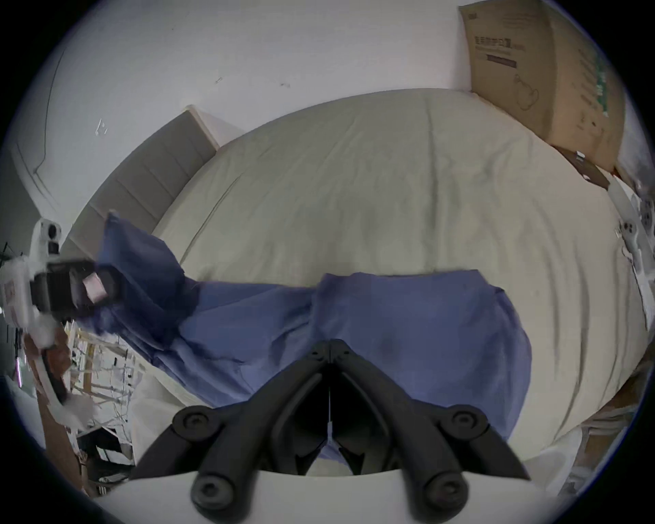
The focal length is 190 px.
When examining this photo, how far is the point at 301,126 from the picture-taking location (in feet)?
1.911

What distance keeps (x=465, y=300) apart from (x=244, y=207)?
1.333 feet

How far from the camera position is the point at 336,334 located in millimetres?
171

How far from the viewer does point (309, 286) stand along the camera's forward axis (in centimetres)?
22.2

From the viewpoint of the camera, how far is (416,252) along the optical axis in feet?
0.656

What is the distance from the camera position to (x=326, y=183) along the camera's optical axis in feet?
1.053

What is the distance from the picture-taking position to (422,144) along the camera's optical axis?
30.8cm

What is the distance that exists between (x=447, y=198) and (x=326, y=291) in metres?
0.204

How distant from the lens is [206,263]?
318 millimetres

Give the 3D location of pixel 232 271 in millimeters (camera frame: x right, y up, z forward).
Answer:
(-147, -14, 279)

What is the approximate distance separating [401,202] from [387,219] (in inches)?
1.46

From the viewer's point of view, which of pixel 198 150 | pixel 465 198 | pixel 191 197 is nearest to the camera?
pixel 465 198

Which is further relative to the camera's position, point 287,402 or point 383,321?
point 383,321

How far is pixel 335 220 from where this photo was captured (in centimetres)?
26.5

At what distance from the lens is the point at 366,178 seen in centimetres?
29.3

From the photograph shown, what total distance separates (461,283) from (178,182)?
1.161m

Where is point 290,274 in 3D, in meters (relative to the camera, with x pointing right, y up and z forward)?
(-0.046, -0.015, 0.239)

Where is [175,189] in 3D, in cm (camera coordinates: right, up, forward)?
(-76.9, 36.8, 74.2)

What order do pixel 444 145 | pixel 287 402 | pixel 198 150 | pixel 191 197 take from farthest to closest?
1. pixel 198 150
2. pixel 191 197
3. pixel 444 145
4. pixel 287 402

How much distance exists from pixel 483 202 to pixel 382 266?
0.178 meters

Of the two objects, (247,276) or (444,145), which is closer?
(247,276)

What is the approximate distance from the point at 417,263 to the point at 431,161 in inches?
8.17

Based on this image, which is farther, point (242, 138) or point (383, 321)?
point (242, 138)
